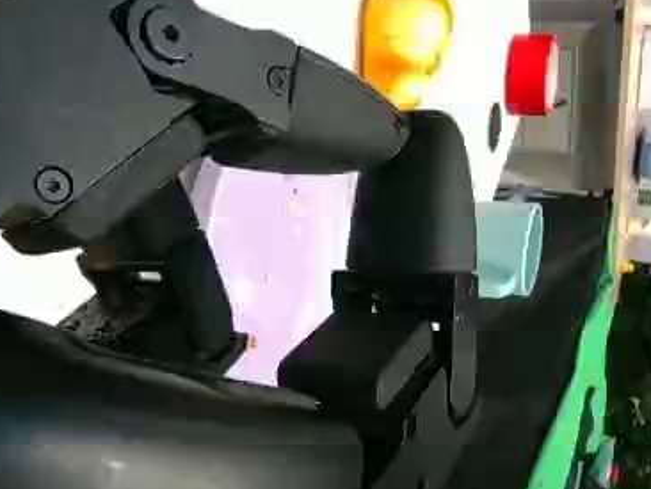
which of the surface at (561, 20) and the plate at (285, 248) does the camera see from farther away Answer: surface at (561, 20)
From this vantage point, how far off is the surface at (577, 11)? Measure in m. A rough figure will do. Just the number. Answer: 2.1
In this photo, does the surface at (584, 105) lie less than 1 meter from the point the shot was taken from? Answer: no
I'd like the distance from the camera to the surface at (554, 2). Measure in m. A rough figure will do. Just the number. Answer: 2.1
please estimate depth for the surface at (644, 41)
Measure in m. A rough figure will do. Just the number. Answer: 2.0
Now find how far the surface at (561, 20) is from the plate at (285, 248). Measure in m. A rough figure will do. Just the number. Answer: 2.0
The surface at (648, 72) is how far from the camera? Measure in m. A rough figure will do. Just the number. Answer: 2.0
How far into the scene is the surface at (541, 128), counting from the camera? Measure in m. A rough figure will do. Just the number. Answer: 2.1
